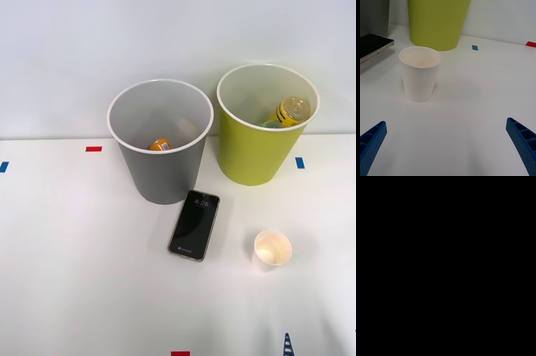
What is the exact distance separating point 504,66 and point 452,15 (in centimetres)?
20.7

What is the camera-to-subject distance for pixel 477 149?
0.246 meters

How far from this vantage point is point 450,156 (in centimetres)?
23.0

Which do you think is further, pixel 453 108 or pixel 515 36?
pixel 515 36

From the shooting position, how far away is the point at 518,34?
23.97 inches

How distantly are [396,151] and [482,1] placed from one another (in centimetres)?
53.2

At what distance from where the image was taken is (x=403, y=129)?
0.251 meters

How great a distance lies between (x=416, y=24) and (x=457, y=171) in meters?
0.374

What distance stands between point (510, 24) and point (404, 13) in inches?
15.40

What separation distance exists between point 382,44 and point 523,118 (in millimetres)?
343

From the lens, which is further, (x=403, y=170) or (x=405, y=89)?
(x=405, y=89)

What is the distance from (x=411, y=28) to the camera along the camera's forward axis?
1.539 feet

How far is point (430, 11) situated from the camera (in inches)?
15.54

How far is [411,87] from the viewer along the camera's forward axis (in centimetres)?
27.6

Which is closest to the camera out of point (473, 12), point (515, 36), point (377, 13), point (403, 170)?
point (403, 170)

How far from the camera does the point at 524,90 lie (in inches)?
15.24

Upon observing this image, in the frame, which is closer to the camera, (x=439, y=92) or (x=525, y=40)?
(x=439, y=92)

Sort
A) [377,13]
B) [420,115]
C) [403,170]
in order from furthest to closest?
1. [377,13]
2. [420,115]
3. [403,170]

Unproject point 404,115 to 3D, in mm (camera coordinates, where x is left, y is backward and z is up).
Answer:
(71, -271, -46)

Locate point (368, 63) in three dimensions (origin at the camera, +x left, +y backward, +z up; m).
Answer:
(0.184, -0.369, 0.057)

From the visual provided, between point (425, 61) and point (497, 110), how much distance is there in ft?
0.551

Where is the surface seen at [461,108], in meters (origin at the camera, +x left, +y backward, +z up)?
(-0.024, -0.307, -0.038)

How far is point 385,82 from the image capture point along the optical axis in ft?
1.077
